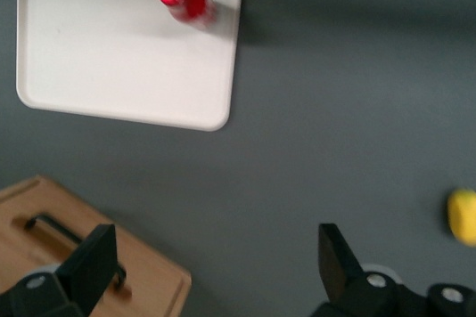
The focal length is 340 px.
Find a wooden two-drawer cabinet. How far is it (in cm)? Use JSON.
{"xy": [53, 246], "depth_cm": 49.5}
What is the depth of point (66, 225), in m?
0.546
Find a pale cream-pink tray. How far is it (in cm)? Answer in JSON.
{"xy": [107, 50], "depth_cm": 57.7}
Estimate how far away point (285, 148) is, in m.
0.570
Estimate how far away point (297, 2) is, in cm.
53.8
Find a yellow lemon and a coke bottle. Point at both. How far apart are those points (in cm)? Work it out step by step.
Yellow lemon: pixel (468, 216), depth ~ 51.3 cm
Coke bottle: pixel (184, 0), depth ~ 39.4 cm
Difference across the image ~ 50.1 cm
Depth difference = 51.3 - 39.4 = 11.9 cm
Straight-line distance = sqrt(difference across the image**2 + depth difference**2) = sqrt(50.1**2 + 11.9**2) = 51.5 cm
